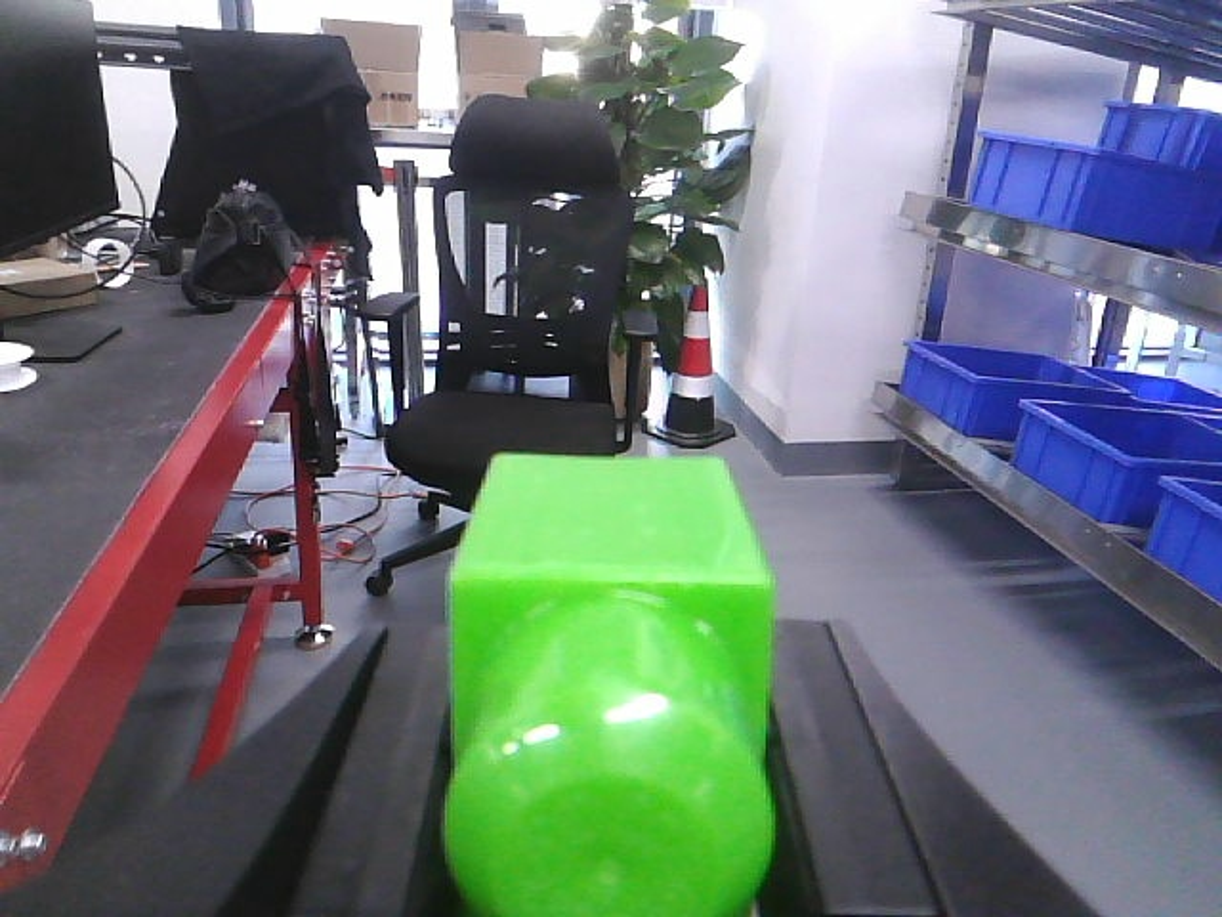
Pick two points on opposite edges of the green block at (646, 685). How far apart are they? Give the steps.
Real size ≈ 3.0 cm
Endpoints: (451, 685), (772, 685)
Size in pixels = 772 - 451 = 321 px
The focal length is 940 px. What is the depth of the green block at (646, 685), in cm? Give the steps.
Depth = focal length × real size / size in pixels = 940 × 3.0 / 321 = 8.8 cm
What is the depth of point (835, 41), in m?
2.325
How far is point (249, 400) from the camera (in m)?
1.262
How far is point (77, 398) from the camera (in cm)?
114.7
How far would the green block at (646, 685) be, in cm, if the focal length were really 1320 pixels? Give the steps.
Depth = focal length × real size / size in pixels = 1320 × 3.0 / 321 = 12.3 cm
